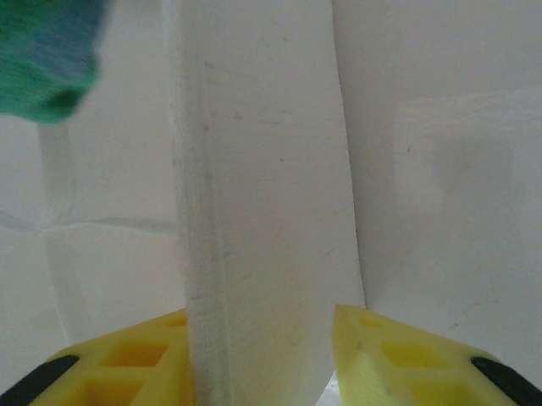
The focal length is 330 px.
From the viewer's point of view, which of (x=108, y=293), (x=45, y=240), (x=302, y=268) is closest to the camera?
(x=302, y=268)

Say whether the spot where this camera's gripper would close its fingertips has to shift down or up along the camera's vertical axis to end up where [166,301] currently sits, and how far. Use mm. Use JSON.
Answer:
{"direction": "down", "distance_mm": 32}

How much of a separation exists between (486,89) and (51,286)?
1.126ft

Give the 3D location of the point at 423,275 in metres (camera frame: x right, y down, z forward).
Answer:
(0.066, 0.031, 0.141)

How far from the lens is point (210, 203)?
0.213 ft

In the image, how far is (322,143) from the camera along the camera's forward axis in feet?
0.377

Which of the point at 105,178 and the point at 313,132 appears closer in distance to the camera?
the point at 313,132

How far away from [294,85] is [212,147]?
4.5 centimetres

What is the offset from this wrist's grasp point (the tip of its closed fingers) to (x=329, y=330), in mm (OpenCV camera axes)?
(19, 9, 17)

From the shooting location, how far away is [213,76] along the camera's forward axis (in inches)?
2.67

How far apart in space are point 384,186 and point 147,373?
119mm

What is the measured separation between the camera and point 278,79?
9.1cm

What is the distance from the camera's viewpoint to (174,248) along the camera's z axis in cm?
21.2

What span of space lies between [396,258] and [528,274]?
0.047 meters

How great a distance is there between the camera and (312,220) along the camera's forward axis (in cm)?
10.5

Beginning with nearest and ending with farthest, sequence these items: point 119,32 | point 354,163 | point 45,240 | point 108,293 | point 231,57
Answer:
point 231,57 → point 354,163 → point 119,32 → point 108,293 → point 45,240

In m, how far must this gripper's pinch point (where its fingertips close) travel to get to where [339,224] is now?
0.047

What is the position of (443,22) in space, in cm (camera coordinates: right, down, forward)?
(6.8, -7.1, 12.9)

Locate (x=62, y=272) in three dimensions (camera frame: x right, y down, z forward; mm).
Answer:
(-176, 59, 280)

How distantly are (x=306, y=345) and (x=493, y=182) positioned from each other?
0.094 m

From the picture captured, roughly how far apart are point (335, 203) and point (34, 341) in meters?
0.344

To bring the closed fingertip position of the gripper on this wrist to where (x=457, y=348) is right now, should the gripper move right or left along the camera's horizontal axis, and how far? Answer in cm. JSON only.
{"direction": "right", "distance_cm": 3.7}

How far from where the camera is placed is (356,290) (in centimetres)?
14.0

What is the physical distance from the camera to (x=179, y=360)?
0.213 feet

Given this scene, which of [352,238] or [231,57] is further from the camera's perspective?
[352,238]

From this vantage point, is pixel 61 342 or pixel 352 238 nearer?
pixel 352 238

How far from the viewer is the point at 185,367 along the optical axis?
0.066 meters
